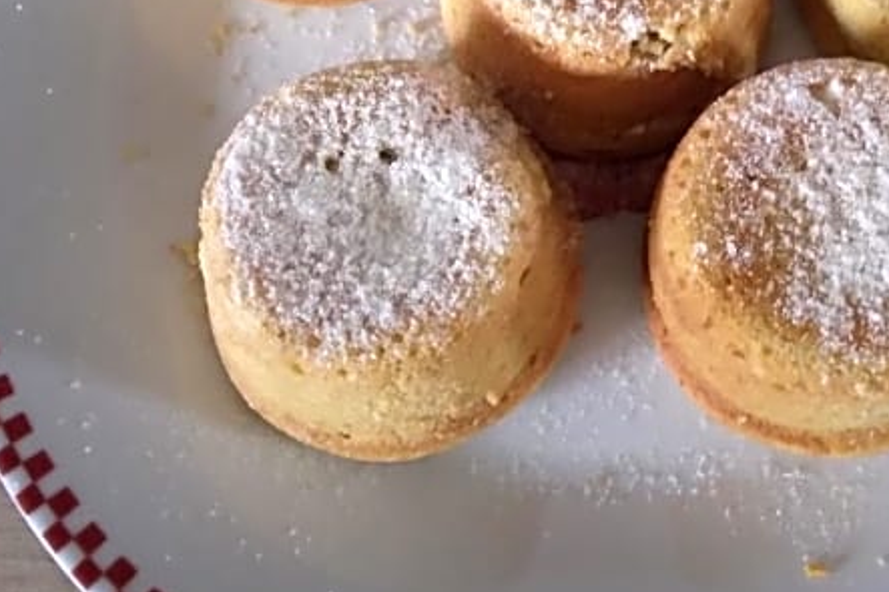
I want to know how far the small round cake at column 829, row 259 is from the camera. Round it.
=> 0.53 m
